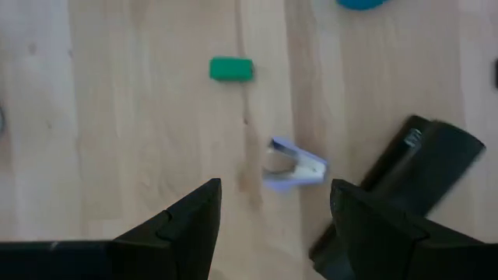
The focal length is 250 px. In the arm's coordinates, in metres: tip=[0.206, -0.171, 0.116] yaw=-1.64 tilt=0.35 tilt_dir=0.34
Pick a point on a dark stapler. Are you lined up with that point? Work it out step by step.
Dark stapler: pixel (405, 183)
Where the gripper would land: (282, 158)
Offset right in the image ~ 0.087 m
Offset up in the image ~ -0.012 m
Image right, in the arm's axes = (cos(yaw), sin(yaw)) = (cos(-1.64), sin(-1.64)) = (-0.069, -0.998)
Image up, in the arm's axes = (-sin(yaw), cos(yaw)) = (0.998, -0.069)
Move = offset right * image right + offset up * image up = 0.087 * (-0.069, -0.998) + (-0.012) * (0.998, -0.069) = (-0.018, -0.086) m
Target = tip + move = (0.206, -0.171) + (-0.018, -0.086) = (0.188, -0.257) m
Length of the move = sqrt((-0.018)**2 + (-0.086)**2) = 0.088 m
Lined up (within 0.02 m)? 0.088 >= 0.02, so no
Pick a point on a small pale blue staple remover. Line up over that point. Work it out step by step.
Small pale blue staple remover: pixel (295, 165)
Where the gripper would land: (282, 158)
Offset right in the image ~ 0.012 m
Offset up in the image ~ -0.005 m
Image right, in the arm's axes = (cos(yaw), sin(yaw)) = (cos(-1.64), sin(-1.64)) = (-0.069, -0.998)
Image up, in the arm's axes = (-sin(yaw), cos(yaw)) = (0.998, -0.069)
Move = offset right * image right + offset up * image up = 0.012 * (-0.069, -0.998) + (-0.005) * (0.998, -0.069) = (-0.006, -0.012) m
Target = tip + move = (0.206, -0.171) + (-0.006, -0.012) = (0.200, -0.183) m
Length of the move = sqrt((-0.006)**2 + (-0.012)**2) = 0.013 m
Already lined up (within 0.02 m)? 0.013 < 0.02, so yes
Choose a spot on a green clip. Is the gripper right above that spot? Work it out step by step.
Green clip: pixel (231, 68)
Where the gripper would land: (282, 158)
Offset right in the image ~ -0.045 m
Offset up in the image ~ 0.082 m
Image right, in the arm's axes = (cos(yaw), sin(yaw)) = (cos(-1.64), sin(-1.64)) = (-0.069, -0.998)
Image up, in the arm's axes = (-sin(yaw), cos(yaw)) = (0.998, -0.069)
Move = offset right * image right + offset up * image up = -0.045 * (-0.069, -0.998) + 0.082 * (0.998, -0.069) = (0.085, 0.039) m
Target = tip + move = (0.206, -0.171) + (0.085, 0.039) = (0.291, -0.132) m
Length of the move = sqrt(0.085**2 + 0.039**2) = 0.094 m
Lined up (within 0.02 m)? 0.094 >= 0.02, so no
